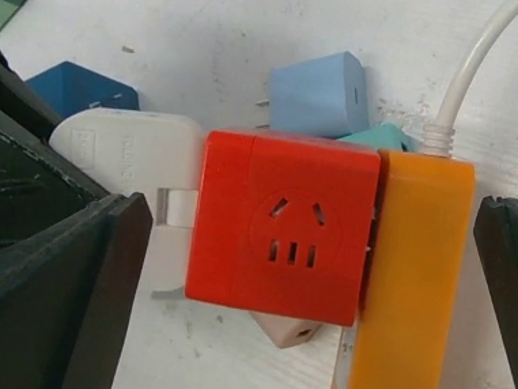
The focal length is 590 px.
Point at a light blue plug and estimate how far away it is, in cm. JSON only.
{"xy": [316, 86], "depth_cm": 28.5}
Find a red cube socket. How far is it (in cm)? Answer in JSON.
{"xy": [288, 189], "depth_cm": 19.4}
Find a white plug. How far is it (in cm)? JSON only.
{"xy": [136, 148], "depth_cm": 20.6}
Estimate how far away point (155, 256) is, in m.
0.214
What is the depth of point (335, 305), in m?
0.195
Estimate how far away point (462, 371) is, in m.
0.252
